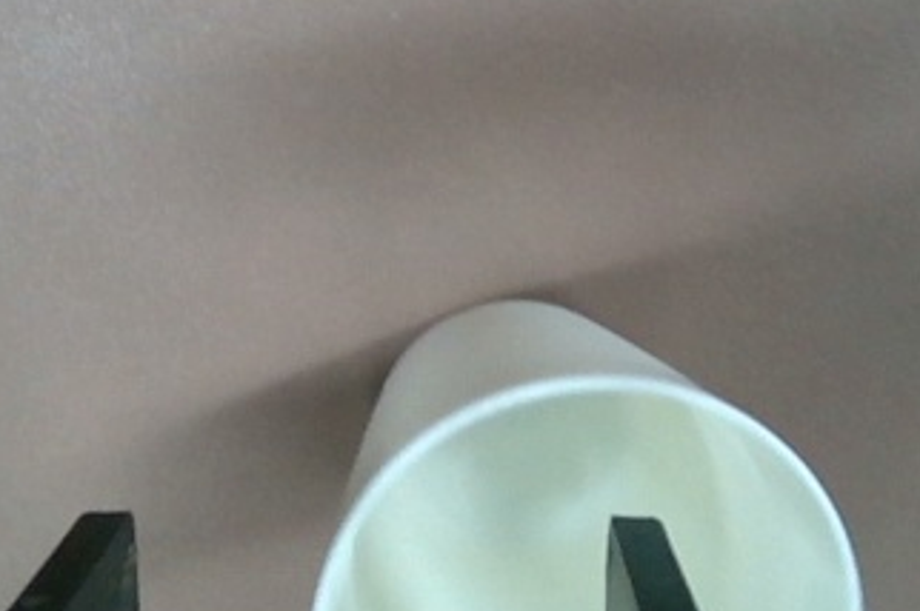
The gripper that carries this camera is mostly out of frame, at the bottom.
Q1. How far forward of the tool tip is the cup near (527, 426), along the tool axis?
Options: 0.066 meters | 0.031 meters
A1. 0.066 meters

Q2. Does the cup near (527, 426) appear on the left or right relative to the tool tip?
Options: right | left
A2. right

